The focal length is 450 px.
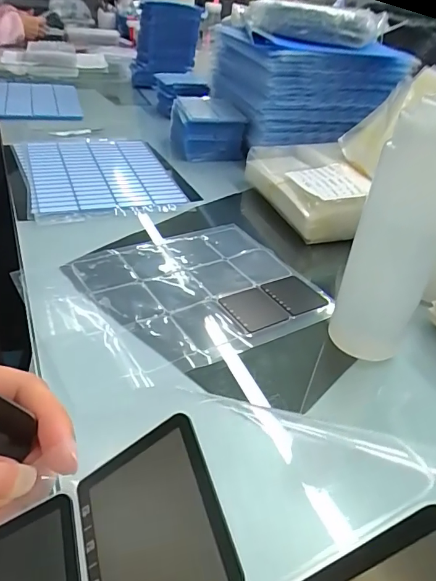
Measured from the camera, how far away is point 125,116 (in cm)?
105.5

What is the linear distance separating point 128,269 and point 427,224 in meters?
0.27

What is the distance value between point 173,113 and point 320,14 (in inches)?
11.52

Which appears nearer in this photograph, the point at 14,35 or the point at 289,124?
the point at 289,124

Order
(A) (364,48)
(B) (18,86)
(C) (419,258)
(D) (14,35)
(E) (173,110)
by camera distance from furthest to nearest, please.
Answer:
(D) (14,35), (B) (18,86), (E) (173,110), (A) (364,48), (C) (419,258)

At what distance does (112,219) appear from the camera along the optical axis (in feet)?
1.77

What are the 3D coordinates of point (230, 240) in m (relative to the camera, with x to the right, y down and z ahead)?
(0.015, -0.061, 0.542)

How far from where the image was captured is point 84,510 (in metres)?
0.15

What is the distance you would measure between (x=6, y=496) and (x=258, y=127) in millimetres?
638

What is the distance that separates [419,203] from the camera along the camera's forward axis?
323mm

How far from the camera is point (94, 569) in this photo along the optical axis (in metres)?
0.14

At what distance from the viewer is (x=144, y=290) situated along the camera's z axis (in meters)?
0.44

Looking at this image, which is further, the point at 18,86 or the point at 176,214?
the point at 18,86

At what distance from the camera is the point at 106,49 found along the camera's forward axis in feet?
4.75

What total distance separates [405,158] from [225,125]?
45.9 centimetres

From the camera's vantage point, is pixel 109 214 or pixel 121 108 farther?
pixel 121 108

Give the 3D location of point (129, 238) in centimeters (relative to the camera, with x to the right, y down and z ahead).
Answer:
(-10.2, -6.0, 51.0)

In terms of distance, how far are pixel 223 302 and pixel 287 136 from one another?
1.270ft

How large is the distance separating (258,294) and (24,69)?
1135 mm

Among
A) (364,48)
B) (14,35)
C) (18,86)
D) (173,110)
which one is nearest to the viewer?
(364,48)

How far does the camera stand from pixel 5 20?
4.383ft

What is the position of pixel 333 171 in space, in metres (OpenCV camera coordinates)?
(0.154, -0.160, 0.595)

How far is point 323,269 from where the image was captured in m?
0.56
